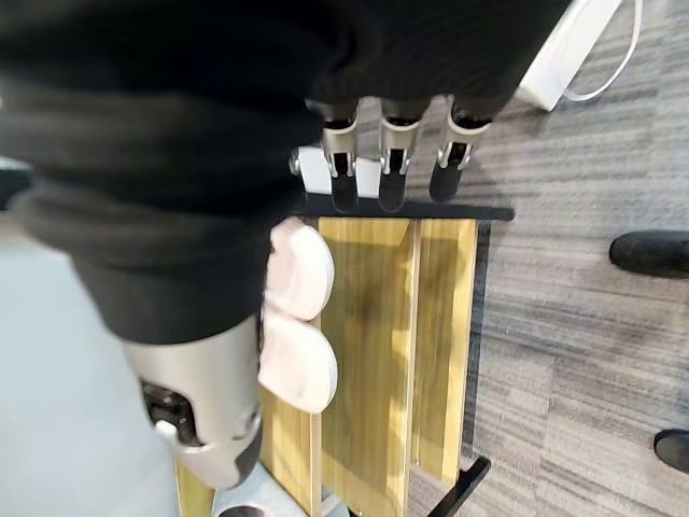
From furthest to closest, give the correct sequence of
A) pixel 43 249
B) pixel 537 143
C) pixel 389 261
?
pixel 537 143
pixel 389 261
pixel 43 249

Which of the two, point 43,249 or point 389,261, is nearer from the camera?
point 43,249

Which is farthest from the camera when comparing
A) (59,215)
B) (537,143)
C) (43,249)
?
(537,143)

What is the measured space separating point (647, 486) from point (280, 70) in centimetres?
75.0

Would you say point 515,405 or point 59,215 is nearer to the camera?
point 59,215

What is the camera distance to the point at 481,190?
0.624 m

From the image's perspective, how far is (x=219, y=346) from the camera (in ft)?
0.199

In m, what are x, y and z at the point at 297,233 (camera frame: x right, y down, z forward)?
(-0.029, -0.037, 0.297)

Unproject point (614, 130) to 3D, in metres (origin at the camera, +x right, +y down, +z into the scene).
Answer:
(0.409, -0.208, 0.485)

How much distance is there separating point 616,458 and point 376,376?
1.328 ft

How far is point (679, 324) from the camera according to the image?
46.0 centimetres

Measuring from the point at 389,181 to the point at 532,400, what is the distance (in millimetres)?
609

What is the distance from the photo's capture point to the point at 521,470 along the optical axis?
63.1 cm

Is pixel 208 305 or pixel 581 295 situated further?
pixel 581 295

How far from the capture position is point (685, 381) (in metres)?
0.460

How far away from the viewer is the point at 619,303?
0.505 meters

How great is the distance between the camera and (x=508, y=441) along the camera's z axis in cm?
64.2

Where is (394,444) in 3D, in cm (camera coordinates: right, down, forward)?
(9.4, 24.6, 49.1)

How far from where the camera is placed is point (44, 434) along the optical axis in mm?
360

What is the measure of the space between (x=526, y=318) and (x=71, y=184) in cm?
67.7

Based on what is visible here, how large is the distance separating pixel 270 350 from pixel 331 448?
32.4 cm

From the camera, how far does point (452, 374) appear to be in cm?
60.9

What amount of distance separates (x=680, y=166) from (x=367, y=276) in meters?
0.438
